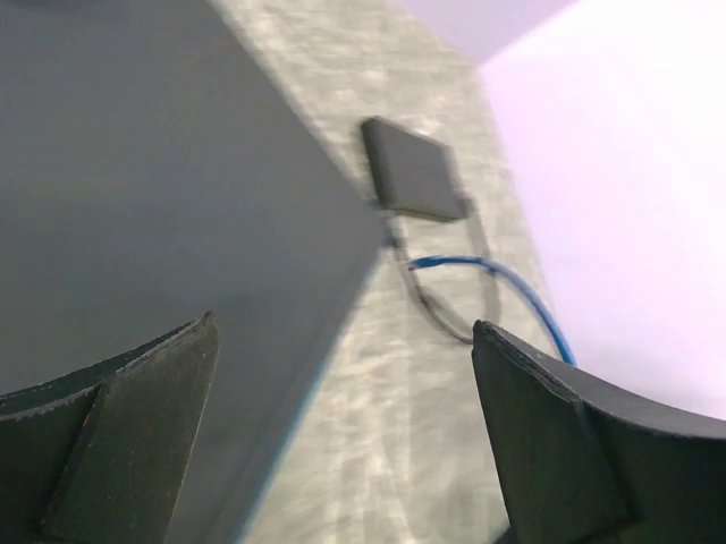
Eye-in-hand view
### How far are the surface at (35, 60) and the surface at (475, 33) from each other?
Around 740mm.

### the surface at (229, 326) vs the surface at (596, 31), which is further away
The surface at (596, 31) sits farther back.

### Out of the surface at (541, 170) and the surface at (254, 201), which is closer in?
The surface at (254, 201) is closer.

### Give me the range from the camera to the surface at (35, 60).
Roughly 211mm.

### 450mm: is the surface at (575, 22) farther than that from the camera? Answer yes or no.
yes

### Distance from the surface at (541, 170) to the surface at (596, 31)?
Estimated: 243mm.

